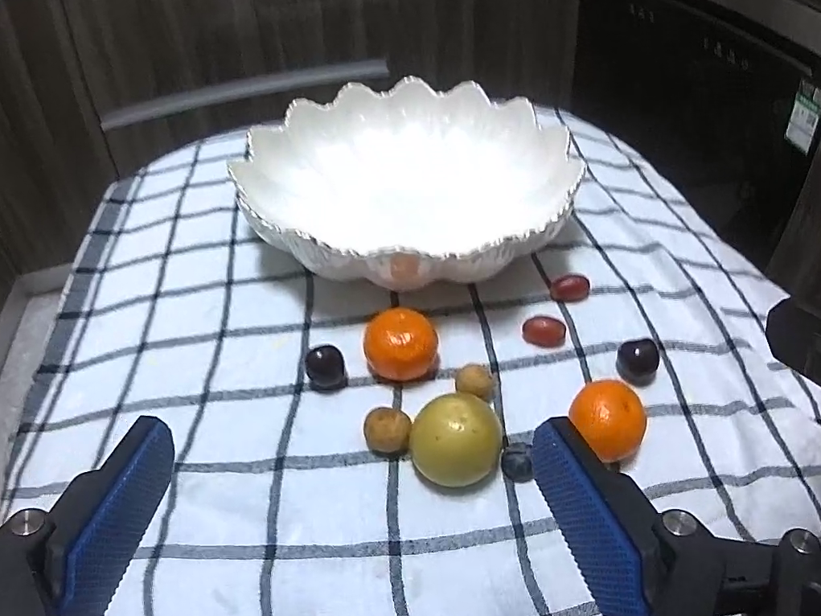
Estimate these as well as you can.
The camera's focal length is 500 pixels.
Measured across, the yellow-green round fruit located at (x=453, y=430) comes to 4.6 cm.
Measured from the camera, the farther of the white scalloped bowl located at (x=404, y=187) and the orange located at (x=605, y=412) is the white scalloped bowl.
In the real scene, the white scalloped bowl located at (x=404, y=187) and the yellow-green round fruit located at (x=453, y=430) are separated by 27.4 cm, point to point.
